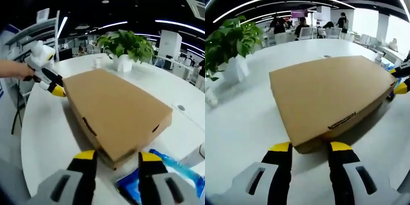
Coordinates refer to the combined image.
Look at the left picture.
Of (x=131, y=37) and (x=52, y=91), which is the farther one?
(x=131, y=37)

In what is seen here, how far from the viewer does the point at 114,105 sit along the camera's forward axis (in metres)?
0.15

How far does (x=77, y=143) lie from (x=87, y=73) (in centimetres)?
21.4

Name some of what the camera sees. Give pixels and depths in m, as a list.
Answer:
- box (113, 113): 0.138 m
- blue plastic packet (181, 168): 0.085 m

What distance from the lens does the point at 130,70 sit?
60.7 centimetres

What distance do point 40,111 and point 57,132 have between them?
150 millimetres

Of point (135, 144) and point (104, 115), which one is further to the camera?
point (104, 115)

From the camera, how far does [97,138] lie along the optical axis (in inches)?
4.15

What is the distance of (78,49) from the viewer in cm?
496.7

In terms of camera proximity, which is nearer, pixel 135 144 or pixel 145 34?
pixel 135 144

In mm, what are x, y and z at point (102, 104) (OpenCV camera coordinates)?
(0, 4, 156)

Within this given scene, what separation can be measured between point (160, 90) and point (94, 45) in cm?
646.9

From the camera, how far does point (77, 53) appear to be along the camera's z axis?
16.414 ft

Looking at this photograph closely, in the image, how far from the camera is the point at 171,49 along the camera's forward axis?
3.24m

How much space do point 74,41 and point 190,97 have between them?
22.683ft

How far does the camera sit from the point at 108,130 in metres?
0.11

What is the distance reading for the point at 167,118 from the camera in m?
0.12

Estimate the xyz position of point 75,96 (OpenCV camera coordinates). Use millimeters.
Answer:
(-57, -13, 185)
